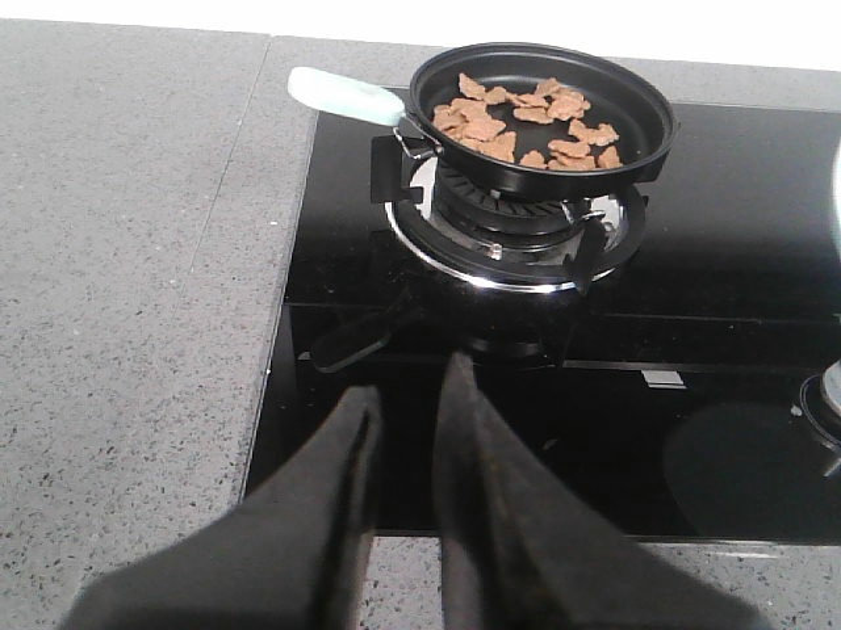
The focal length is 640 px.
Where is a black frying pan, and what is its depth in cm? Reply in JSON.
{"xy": [626, 101], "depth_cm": 43.5}
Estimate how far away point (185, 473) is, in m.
0.30
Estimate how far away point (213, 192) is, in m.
0.46
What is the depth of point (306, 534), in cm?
6.9
